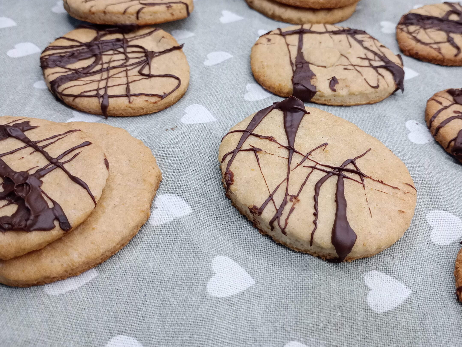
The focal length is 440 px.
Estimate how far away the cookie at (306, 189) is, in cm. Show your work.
Edge pixels: (223, 137), (407, 228)
Physical span: about 7.7 cm
Span in the image = sqrt((407 - 223)^2 + (228 - 137)^2) = 205 px
Depth = focal length * physical span / span in the image = 440 * 7.7 / 205 = 16.5 cm
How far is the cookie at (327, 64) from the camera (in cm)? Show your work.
Edge pixels: (250, 64), (403, 64)
Physical span: about 7.8 cm
Span in the image = 403 - 250 = 153 px
Depth = focal length * physical span / span in the image = 440 * 7.8 / 153 = 22.4 cm
